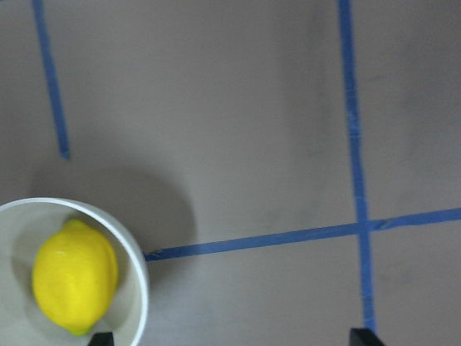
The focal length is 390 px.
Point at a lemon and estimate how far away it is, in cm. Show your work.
Position in the image: (75, 279)
Edge pixels: (49, 318), (101, 234)
Size in pixels = √((101 − 49)² + (318 − 234)²) = 99 px
True size ≈ 8.4 cm
Distance = focal length × true size / size in pixels = 390 × 8.4 / 99 = 33.1 cm
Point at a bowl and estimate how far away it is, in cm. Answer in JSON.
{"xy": [2, 322], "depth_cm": 34.2}
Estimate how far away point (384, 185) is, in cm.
32.6
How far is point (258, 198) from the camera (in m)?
0.34
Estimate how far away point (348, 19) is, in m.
0.30
